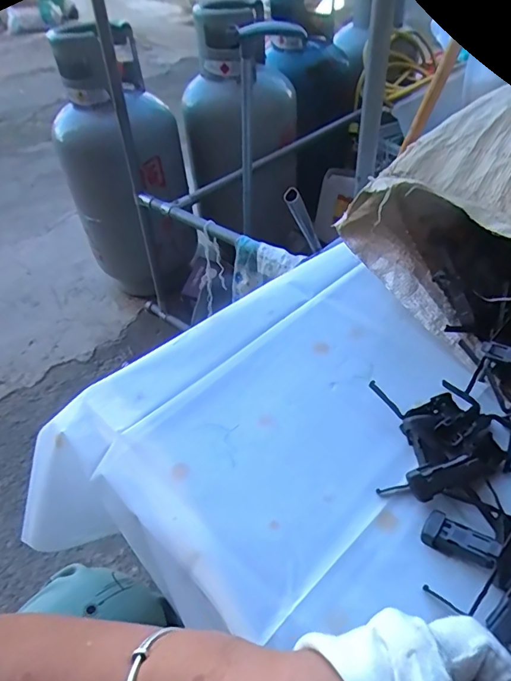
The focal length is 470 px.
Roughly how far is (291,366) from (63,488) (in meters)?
0.242

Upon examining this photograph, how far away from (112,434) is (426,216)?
37.5 centimetres

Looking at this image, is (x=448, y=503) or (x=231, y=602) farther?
(x=448, y=503)

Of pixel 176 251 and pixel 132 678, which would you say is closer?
pixel 132 678

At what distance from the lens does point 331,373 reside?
1.358 ft

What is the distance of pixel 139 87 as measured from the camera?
1086 millimetres

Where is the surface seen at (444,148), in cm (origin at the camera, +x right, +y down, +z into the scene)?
(17.0, -17.2, 42.0)

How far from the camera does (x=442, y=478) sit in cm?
31.1

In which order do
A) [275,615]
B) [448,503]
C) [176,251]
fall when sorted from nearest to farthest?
[275,615] → [448,503] → [176,251]

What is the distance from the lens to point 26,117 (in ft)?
6.712

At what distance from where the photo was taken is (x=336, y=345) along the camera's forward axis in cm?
43.5

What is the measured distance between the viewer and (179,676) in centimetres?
21.8

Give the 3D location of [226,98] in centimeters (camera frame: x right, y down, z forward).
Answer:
(-7.4, -60.7, 117.4)

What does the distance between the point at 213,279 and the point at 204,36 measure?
1.785 feet

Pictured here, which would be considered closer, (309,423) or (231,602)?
(231,602)

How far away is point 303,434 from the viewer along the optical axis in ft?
1.225

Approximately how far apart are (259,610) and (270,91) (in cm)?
115.5

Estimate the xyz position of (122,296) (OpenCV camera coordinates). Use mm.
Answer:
(-379, -125, 1335)

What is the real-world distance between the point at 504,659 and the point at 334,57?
156.7cm

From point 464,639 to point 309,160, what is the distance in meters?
1.284

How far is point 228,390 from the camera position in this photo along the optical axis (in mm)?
408

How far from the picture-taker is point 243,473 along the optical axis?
348mm

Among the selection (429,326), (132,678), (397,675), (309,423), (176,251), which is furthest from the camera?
(176,251)
